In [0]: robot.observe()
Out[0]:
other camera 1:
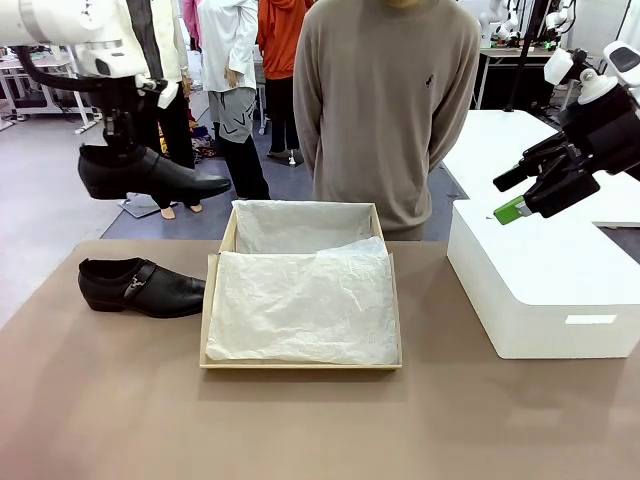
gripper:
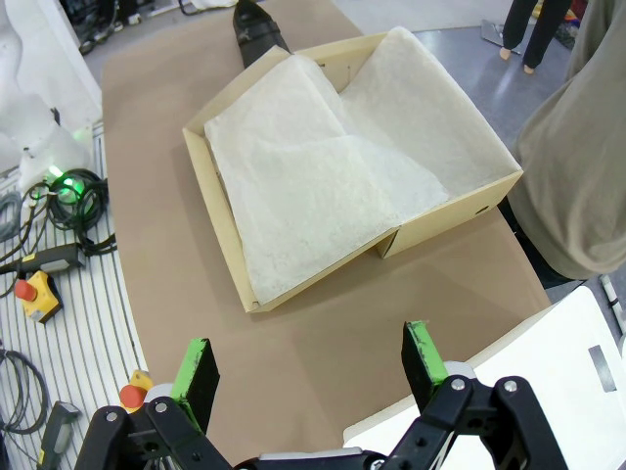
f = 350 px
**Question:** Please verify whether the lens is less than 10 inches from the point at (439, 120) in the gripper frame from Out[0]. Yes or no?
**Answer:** no

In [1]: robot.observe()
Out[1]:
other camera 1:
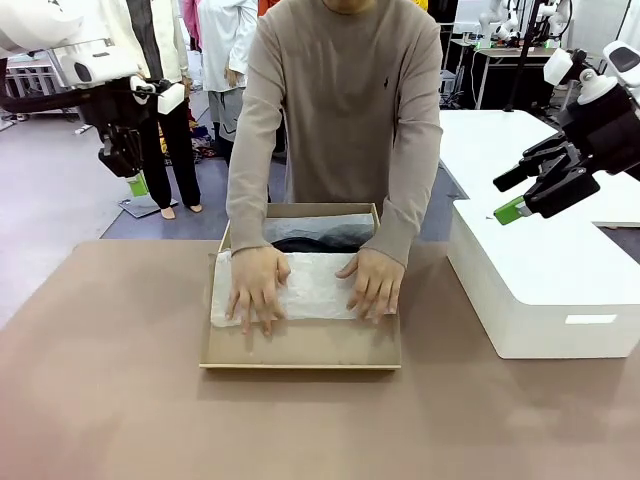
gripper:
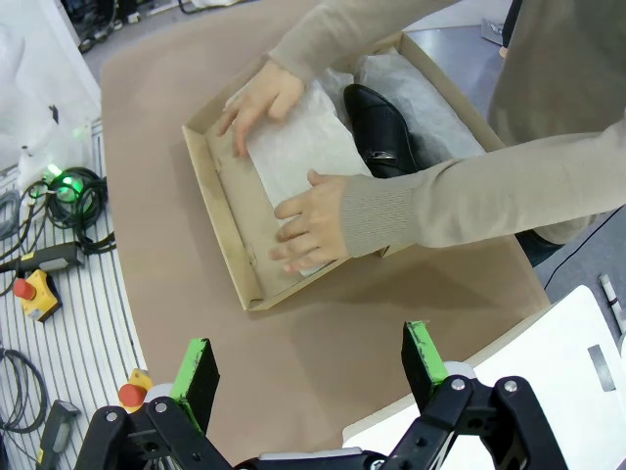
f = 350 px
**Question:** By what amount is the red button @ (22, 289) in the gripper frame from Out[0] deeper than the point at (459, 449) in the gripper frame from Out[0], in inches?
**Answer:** 5.9

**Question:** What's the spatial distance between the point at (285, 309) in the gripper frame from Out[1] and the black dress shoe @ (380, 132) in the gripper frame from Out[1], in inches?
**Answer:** 11.0

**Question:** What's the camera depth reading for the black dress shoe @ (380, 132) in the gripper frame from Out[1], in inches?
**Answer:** 18.7

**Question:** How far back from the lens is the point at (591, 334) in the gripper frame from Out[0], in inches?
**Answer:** 13.2

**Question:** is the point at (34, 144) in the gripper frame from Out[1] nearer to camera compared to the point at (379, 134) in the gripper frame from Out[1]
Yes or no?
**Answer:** no

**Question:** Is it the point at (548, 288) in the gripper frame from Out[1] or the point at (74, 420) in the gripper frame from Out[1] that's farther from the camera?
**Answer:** point at (548, 288) in the gripper frame from Out[1]

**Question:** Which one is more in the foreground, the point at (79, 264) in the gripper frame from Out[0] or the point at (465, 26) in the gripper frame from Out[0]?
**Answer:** point at (79, 264) in the gripper frame from Out[0]

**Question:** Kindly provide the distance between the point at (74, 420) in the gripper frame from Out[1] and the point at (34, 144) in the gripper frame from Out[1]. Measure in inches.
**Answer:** 22.4

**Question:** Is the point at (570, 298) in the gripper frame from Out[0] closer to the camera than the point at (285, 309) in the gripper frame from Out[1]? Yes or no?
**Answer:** yes

